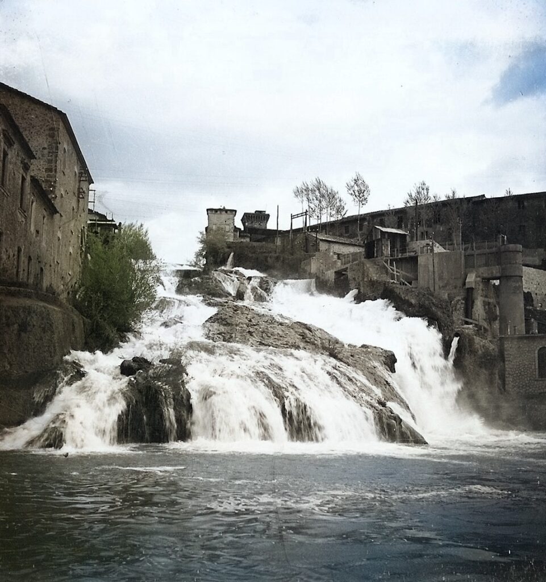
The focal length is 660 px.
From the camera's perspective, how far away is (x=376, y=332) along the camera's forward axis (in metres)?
37.4

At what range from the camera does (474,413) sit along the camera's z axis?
35.1 m

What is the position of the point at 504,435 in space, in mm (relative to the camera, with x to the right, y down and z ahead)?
(10798, 6709, 30969)

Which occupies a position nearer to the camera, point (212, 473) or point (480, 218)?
point (212, 473)

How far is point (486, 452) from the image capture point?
21344 millimetres

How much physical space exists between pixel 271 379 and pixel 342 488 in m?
11.3

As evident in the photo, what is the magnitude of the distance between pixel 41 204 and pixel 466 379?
77.1 ft

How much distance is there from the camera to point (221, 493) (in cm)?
1177

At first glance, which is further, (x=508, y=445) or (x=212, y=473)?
(x=508, y=445)

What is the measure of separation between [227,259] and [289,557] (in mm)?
52412

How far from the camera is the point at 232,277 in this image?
47656mm

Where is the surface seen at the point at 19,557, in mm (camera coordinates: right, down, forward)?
(-2871, 3009, 7516)

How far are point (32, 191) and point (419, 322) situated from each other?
74.2 feet

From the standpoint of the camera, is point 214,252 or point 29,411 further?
point 214,252

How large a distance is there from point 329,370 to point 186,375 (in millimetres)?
6481

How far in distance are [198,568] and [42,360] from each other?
14.8m

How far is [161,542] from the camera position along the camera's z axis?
8.33 metres

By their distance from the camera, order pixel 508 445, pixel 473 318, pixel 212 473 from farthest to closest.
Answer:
pixel 473 318 → pixel 508 445 → pixel 212 473

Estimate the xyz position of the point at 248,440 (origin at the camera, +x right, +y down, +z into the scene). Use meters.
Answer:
(-0.75, 4.62, 20.50)

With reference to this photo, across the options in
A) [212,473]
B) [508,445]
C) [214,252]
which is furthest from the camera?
[214,252]

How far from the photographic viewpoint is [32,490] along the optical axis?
11.5 metres

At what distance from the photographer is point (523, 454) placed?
68.3 ft

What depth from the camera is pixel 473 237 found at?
66625 millimetres
